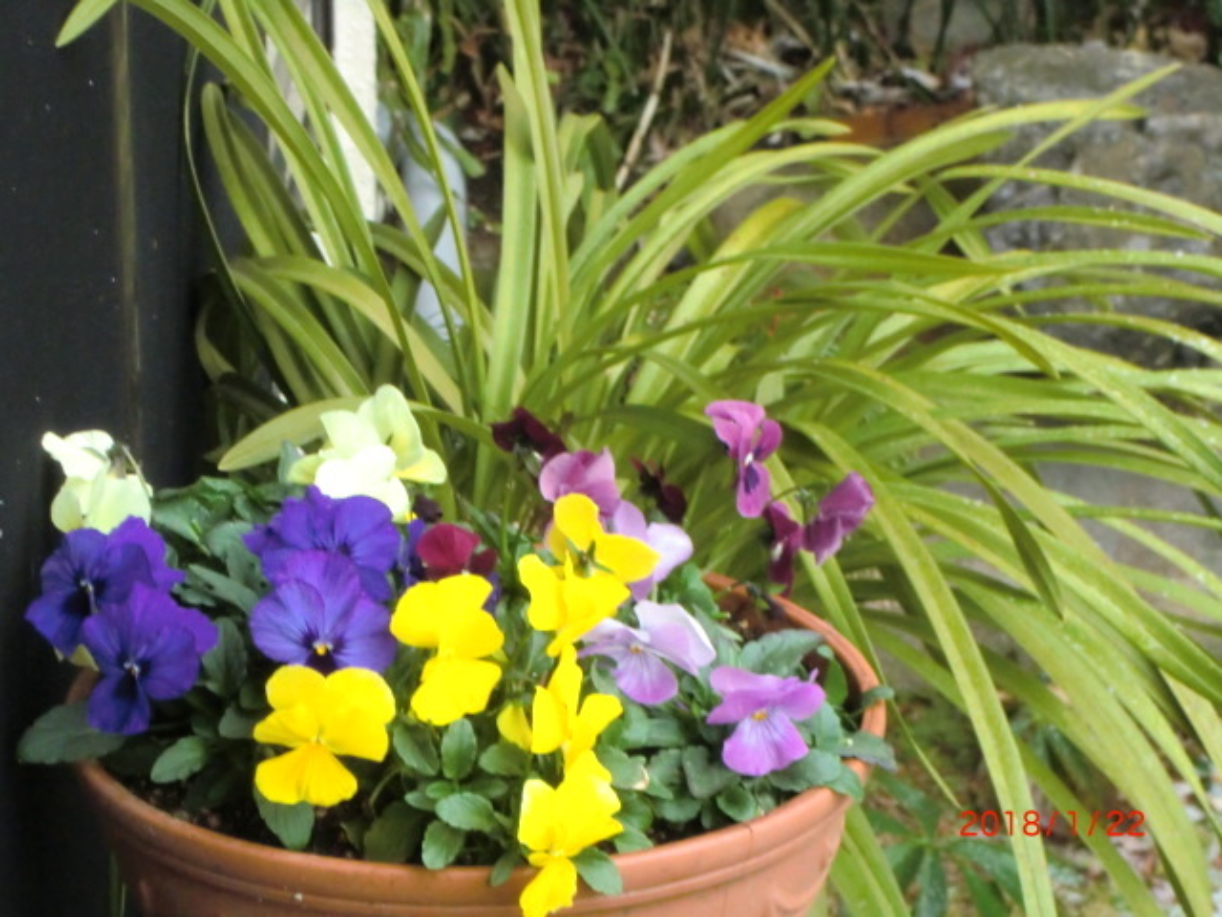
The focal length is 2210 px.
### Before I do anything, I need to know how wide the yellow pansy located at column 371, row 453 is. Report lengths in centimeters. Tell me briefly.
I'd say 5.4 centimeters.

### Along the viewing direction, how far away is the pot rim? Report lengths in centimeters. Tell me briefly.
Maybe 75.7 centimeters.

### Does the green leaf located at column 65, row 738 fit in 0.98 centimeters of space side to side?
no

